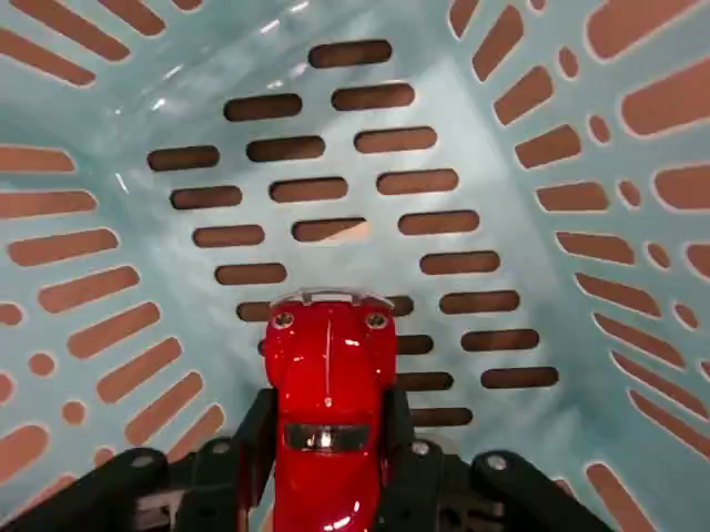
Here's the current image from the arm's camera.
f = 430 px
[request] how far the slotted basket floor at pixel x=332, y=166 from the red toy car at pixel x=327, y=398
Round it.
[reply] About 12 cm.
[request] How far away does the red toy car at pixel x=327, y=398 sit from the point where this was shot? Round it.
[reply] About 13 cm.
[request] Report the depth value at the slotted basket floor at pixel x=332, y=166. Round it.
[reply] About 20 cm.
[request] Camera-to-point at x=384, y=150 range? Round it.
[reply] About 20 cm.
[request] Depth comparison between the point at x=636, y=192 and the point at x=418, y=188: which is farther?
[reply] The point at x=418, y=188.
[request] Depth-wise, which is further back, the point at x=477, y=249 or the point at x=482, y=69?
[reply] The point at x=477, y=249.
